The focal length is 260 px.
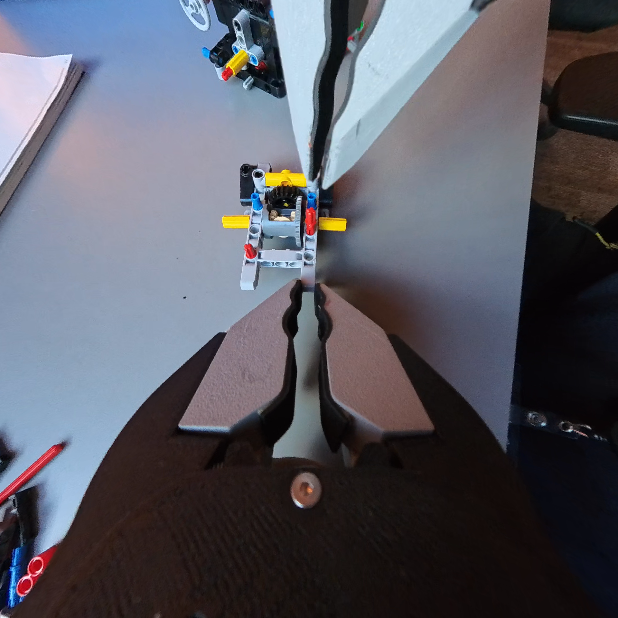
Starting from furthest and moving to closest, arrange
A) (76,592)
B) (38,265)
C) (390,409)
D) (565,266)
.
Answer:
(565,266) > (38,265) > (390,409) > (76,592)

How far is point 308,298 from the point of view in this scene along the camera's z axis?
0.16 metres

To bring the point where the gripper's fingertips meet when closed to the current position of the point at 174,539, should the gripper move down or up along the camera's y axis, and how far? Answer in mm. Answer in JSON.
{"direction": "down", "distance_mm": 54}

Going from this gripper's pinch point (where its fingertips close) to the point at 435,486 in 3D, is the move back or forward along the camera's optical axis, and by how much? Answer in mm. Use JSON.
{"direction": "back", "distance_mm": 102}

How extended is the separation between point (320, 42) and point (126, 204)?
165 millimetres

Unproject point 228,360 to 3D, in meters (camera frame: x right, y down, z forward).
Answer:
(-0.026, 0.017, 0.084)

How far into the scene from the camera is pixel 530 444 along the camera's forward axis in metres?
0.17

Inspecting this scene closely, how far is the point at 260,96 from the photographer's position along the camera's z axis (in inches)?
7.87

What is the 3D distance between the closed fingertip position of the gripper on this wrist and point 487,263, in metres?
0.11

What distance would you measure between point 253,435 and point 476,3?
11.8 centimetres

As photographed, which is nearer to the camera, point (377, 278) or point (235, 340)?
point (235, 340)

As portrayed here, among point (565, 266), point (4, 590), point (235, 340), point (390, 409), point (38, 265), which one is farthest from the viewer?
point (565, 266)

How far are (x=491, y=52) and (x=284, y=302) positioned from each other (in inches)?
10.36

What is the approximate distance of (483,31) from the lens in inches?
8.13

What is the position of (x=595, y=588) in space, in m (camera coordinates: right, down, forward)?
(0.151, 0.148, 0.137)

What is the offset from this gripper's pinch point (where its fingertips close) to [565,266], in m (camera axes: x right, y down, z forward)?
(0.247, -0.025, 0.097)

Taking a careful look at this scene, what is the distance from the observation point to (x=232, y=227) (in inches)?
6.05

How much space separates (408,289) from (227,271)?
11.3 centimetres

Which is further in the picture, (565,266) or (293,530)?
(565,266)

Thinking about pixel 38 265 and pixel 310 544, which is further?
pixel 38 265

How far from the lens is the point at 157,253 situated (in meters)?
0.17

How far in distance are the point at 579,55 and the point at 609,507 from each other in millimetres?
1832

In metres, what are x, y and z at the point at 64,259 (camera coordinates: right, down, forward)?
(-0.161, -0.033, 0.170)

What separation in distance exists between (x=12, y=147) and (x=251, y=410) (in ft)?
0.91

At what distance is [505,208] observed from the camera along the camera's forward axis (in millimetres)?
167

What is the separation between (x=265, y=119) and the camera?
19.4cm

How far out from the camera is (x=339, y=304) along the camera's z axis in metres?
0.11
